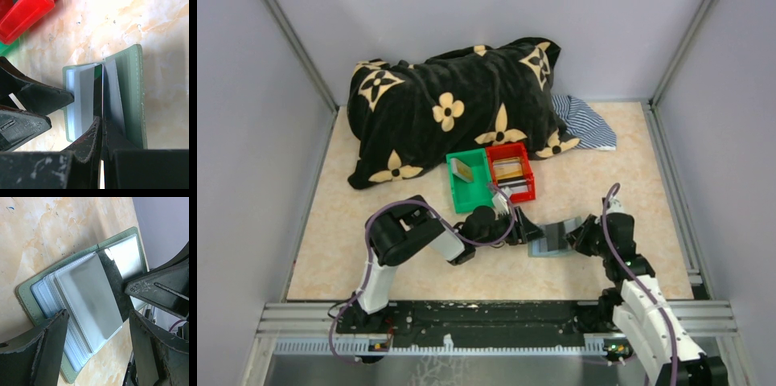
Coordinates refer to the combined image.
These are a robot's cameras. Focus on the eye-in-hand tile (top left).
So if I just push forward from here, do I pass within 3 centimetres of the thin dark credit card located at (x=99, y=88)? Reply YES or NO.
YES

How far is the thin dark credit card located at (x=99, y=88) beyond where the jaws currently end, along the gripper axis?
0.7 inches forward.

